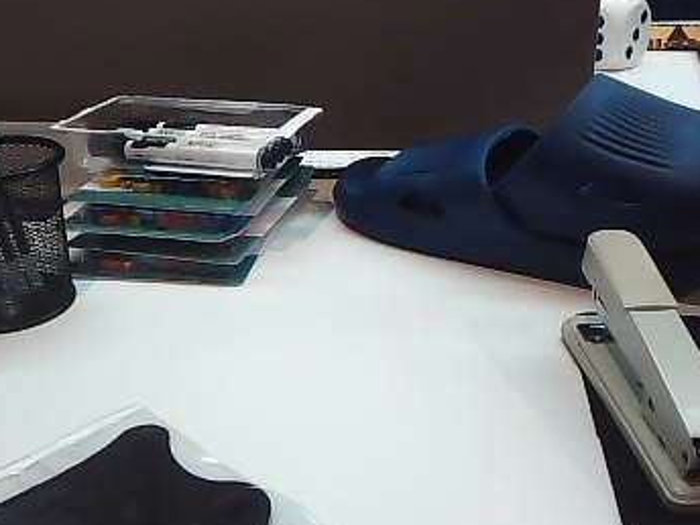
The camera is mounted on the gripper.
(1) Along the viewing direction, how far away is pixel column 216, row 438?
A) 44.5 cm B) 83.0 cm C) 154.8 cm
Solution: A
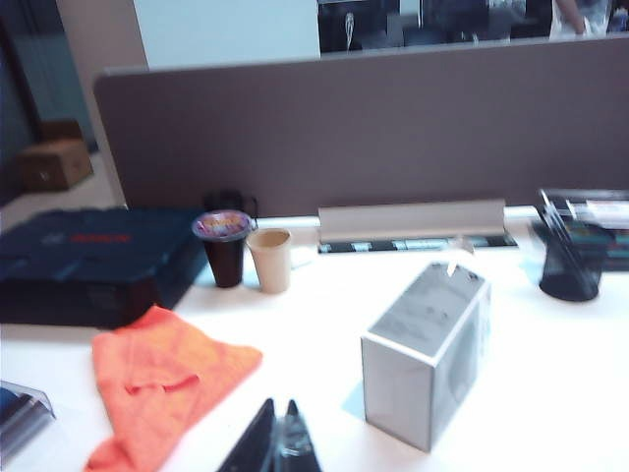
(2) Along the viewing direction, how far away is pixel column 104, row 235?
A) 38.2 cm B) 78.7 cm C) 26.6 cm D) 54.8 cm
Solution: B
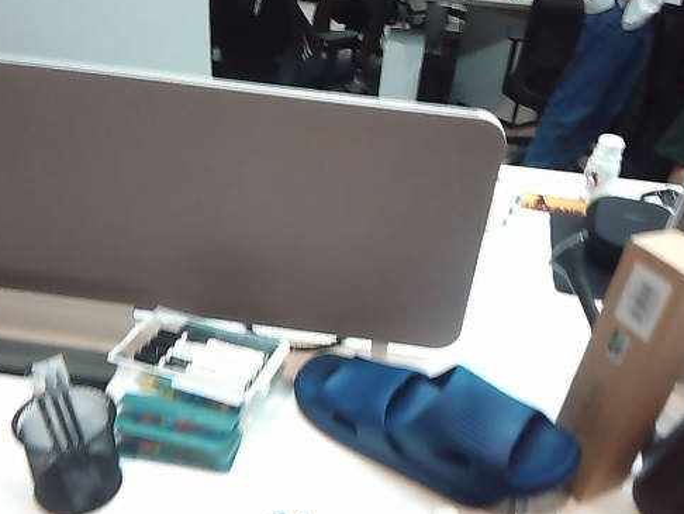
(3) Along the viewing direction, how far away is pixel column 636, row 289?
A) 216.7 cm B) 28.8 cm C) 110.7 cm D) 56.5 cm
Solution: D
